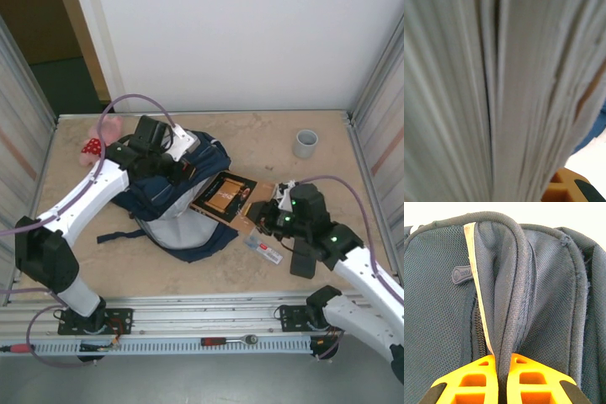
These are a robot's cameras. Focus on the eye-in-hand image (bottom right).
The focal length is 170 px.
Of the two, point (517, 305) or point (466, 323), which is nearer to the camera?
point (517, 305)

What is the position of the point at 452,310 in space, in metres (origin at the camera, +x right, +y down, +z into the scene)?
(-0.037, 0.005, 0.115)

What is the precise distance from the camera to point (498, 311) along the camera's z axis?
0.276 ft

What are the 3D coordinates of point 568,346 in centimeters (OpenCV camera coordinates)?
(3.5, 2.4, 9.1)

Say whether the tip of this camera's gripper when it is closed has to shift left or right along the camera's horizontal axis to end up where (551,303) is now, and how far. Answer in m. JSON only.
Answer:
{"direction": "right", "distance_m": 0.030}

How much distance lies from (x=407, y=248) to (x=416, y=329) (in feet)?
0.211

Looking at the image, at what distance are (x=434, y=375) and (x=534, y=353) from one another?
7.2 cm

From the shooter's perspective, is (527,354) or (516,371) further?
(527,354)

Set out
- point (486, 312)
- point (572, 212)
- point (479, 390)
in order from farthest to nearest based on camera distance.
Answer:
point (572, 212), point (486, 312), point (479, 390)

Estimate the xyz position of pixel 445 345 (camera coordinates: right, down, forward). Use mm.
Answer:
(-42, 30, 114)

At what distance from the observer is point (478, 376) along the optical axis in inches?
2.80

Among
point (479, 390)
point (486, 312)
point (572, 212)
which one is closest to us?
point (479, 390)

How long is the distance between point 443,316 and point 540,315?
67 millimetres

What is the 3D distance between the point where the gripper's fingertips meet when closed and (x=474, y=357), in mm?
23

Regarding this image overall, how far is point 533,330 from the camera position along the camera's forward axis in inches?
4.16

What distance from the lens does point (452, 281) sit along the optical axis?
116 mm

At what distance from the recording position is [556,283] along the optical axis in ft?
0.343

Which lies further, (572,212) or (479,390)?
(572,212)

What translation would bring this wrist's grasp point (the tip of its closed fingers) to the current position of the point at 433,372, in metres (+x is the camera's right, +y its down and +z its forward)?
(-0.050, 0.015, 0.022)

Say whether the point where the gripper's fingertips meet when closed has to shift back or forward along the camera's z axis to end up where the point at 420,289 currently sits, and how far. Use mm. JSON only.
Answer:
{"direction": "forward", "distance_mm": 29}

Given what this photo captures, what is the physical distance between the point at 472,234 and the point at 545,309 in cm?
6.5

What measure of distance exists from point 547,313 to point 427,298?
0.283ft

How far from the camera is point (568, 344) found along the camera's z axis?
0.299 feet

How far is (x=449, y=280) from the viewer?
0.383 feet

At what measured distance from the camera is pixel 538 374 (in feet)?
0.230

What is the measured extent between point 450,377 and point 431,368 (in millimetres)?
60

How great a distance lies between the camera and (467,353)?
0.109m
